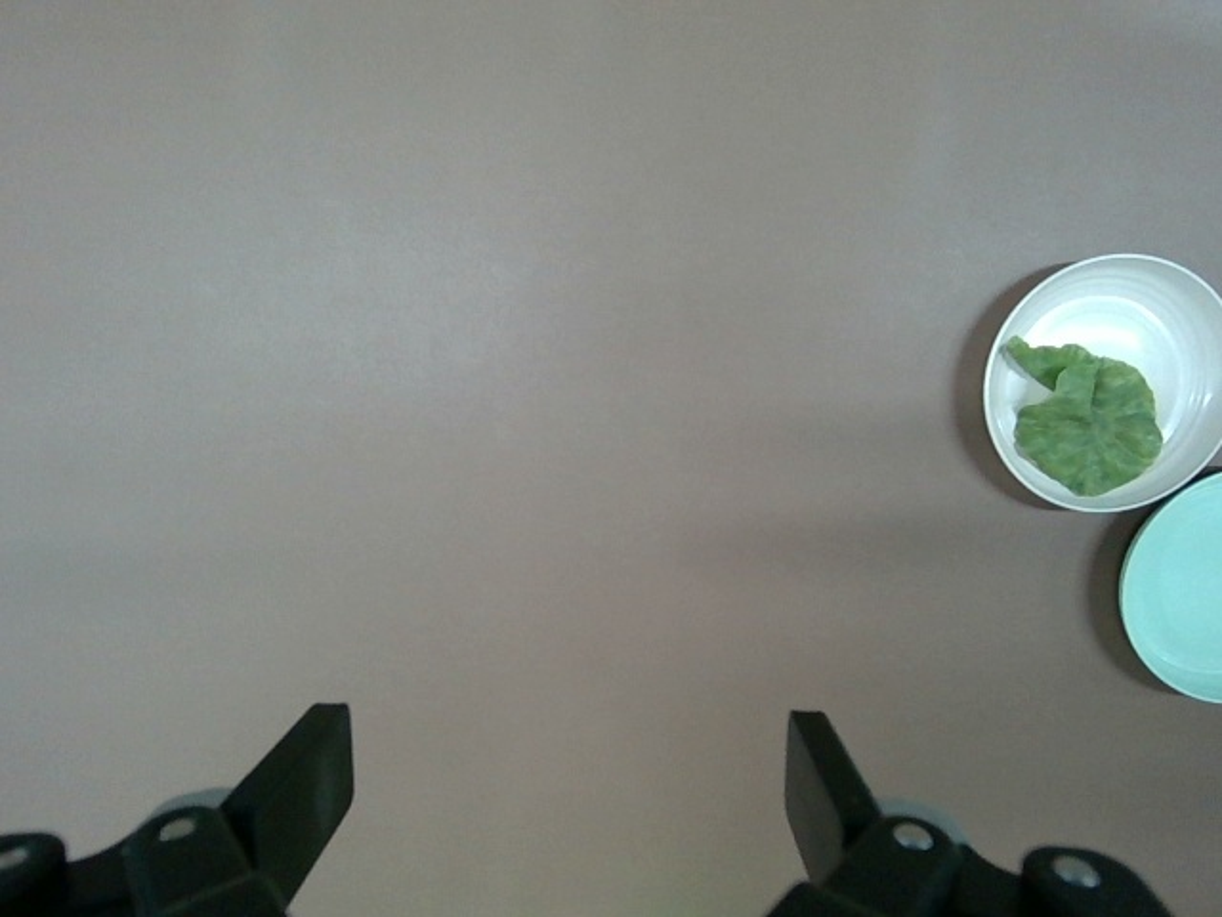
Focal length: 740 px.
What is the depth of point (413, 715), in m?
0.643
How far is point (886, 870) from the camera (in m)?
0.097
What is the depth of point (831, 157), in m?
0.569
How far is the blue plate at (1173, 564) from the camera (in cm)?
61.9
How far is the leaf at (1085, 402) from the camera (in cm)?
59.2
